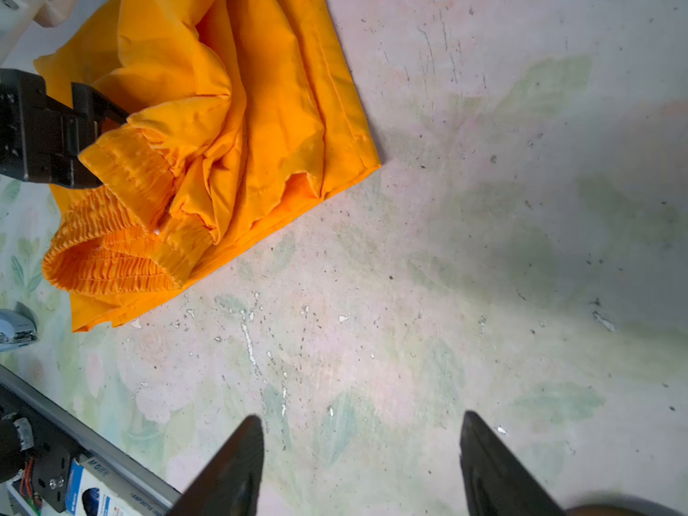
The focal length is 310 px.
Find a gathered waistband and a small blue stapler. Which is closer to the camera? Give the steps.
Gathered waistband: at (116, 249), depth: about 25.0 cm
Small blue stapler: at (10, 326), depth: about 36.6 cm
Compare the depths: 25.0 < 36.6
Answer: gathered waistband
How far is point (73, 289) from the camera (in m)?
0.254
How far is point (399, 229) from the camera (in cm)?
20.5
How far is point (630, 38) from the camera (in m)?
0.159
